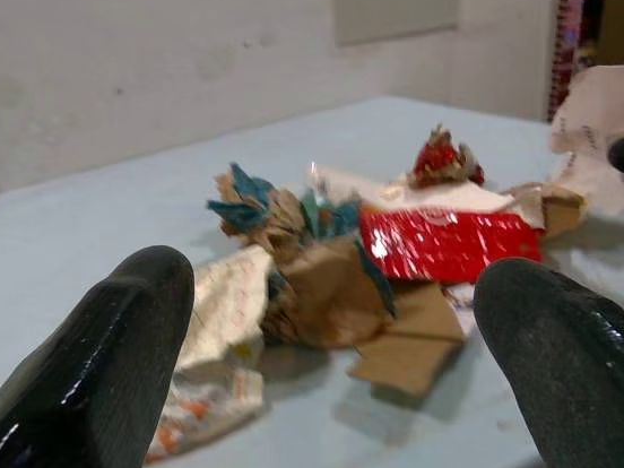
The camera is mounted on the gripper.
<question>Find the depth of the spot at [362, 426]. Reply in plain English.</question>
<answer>Along the camera's viewing axis, the spot at [362, 426] is 0.221 m out.</answer>
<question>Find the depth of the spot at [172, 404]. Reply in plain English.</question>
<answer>Along the camera's viewing axis, the spot at [172, 404] is 0.217 m out.</answer>
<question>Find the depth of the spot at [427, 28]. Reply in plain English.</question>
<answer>Along the camera's viewing axis, the spot at [427, 28] is 0.953 m out.</answer>
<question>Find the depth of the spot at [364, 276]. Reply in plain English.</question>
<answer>Along the camera's viewing axis, the spot at [364, 276] is 0.262 m out.</answer>
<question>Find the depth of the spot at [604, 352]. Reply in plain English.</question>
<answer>Along the camera's viewing axis, the spot at [604, 352] is 0.067 m out.</answer>
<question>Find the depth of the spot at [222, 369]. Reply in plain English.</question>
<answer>Along the camera's viewing axis, the spot at [222, 369] is 0.236 m out.</answer>
